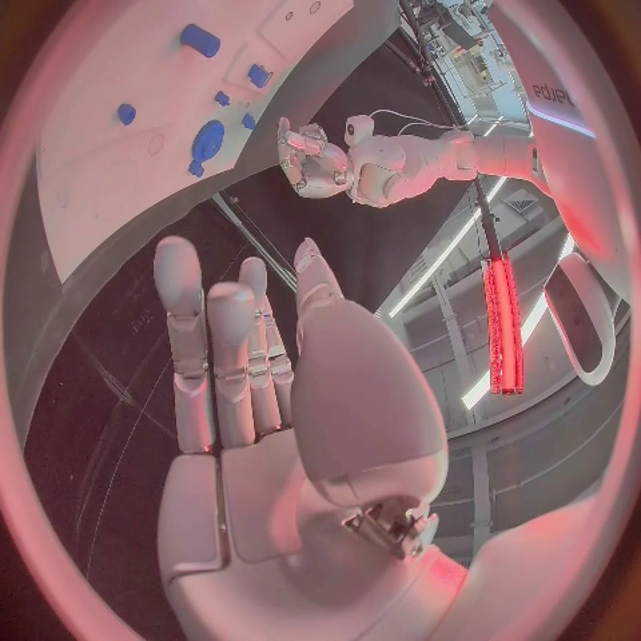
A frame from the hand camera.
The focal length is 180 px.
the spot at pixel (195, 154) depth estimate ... 0.19 m
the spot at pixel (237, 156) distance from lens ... 0.34 m
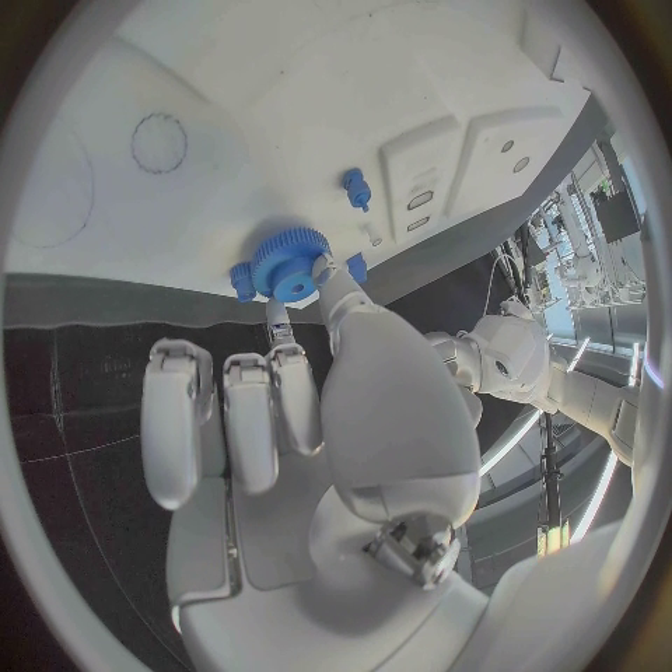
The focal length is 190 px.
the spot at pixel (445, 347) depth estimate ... 0.19 m
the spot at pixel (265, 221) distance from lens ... 0.11 m
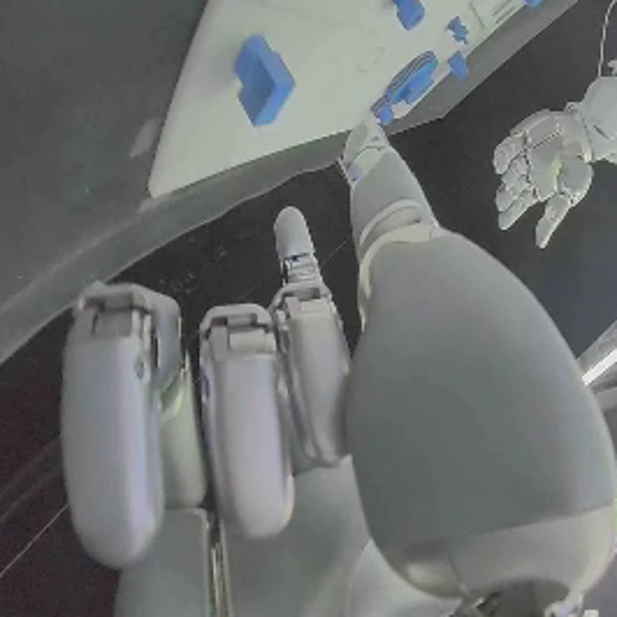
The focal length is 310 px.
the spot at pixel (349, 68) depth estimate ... 0.18 m
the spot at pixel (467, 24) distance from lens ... 0.21 m
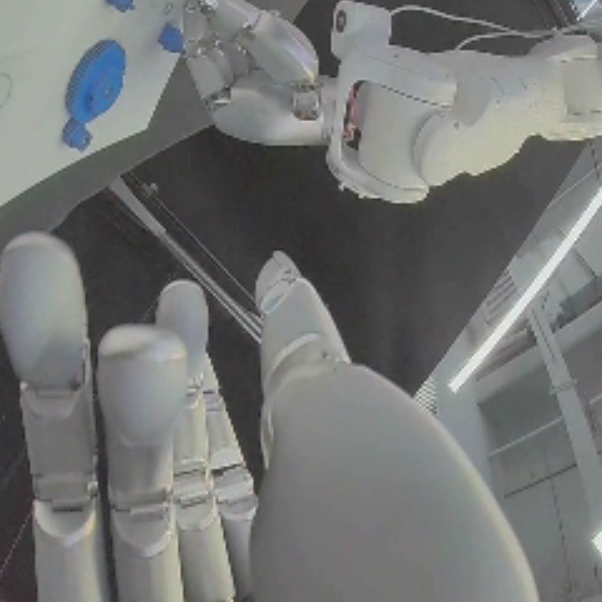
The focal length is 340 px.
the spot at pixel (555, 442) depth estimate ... 2.10 m
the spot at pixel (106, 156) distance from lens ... 0.37 m
